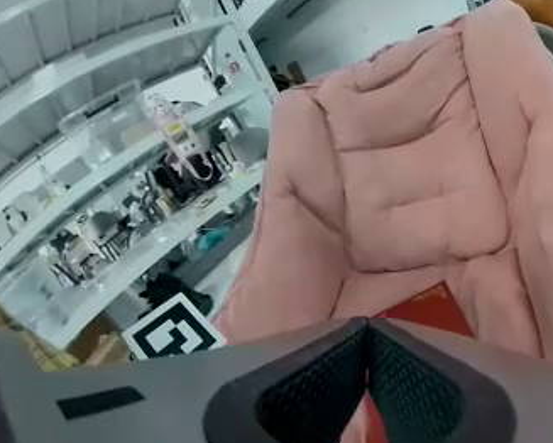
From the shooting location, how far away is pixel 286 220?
0.542m

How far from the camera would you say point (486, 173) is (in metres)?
0.351

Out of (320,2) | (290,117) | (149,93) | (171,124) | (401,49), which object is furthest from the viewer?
(320,2)

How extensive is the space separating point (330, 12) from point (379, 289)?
531.3cm

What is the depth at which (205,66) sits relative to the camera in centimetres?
168.1

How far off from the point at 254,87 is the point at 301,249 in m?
1.159

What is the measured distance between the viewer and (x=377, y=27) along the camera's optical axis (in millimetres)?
3484

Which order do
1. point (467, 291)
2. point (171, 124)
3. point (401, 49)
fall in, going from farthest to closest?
point (171, 124) → point (401, 49) → point (467, 291)

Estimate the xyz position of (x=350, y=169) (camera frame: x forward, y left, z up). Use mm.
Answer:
(570, -168, 119)

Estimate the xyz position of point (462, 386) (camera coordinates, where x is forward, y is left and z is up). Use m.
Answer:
(0.051, -0.045, -0.047)

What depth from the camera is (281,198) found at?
57.2 centimetres

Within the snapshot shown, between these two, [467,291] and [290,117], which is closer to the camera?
[467,291]

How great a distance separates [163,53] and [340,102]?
1.183m

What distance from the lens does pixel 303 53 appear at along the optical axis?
4819 millimetres

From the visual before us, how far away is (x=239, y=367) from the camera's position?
0.078 metres

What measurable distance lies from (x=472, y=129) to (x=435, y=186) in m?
0.140

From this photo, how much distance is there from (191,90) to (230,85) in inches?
23.67

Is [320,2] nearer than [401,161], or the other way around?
[401,161]

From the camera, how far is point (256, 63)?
4.315 feet

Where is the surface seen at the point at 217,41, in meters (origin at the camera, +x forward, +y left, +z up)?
(1.386, 0.423, 1.046)

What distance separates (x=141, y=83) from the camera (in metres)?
1.497

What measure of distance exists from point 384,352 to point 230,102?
1.388 meters

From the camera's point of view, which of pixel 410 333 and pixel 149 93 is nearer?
pixel 410 333
